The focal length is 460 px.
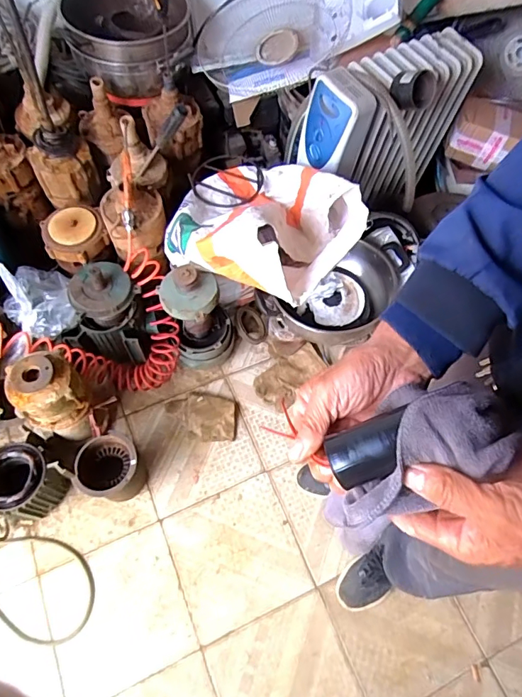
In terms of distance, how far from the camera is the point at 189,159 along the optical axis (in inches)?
56.74

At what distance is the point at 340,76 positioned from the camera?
1035 millimetres

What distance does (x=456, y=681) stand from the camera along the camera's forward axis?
1071mm

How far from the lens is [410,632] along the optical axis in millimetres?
1116

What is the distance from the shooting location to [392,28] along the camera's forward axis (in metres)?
1.17

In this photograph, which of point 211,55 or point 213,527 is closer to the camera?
point 213,527

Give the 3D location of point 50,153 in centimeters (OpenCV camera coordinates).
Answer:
(-56.2, -52.2, 121.2)

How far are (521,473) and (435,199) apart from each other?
125.3cm

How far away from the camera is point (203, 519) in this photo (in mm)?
1200

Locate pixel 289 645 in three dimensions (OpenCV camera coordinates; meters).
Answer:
(0.066, 0.697, 1.093)

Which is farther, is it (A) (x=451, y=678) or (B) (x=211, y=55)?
(B) (x=211, y=55)

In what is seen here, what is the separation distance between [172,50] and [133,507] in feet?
4.22

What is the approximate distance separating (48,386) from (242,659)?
762 millimetres

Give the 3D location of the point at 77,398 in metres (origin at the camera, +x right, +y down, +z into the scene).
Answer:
(-0.413, 0.112, 1.038)

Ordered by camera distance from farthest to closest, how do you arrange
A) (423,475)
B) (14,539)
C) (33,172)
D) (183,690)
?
(33,172) → (14,539) → (183,690) → (423,475)

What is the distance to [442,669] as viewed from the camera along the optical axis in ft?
3.55

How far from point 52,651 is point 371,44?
1.70 meters

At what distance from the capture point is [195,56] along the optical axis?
136.0 cm

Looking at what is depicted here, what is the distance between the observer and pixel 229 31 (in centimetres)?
143.2

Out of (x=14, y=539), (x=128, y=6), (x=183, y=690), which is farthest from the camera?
(x=128, y=6)

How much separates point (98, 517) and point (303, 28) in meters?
1.52

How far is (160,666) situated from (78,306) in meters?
0.86

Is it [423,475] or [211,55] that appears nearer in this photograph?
[423,475]
